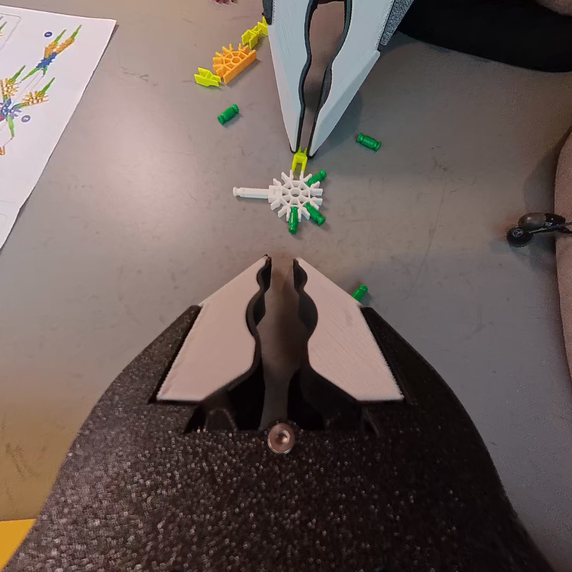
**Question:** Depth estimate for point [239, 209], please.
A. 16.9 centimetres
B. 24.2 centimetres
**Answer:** A

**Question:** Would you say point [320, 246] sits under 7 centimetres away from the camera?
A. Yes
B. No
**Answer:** B

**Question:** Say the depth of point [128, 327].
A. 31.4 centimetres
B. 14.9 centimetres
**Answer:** B

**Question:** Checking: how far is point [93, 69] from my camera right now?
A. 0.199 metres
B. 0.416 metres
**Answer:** A

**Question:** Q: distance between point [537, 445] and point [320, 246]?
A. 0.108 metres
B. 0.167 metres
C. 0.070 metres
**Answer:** B

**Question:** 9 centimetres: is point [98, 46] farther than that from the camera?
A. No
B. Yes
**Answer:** B

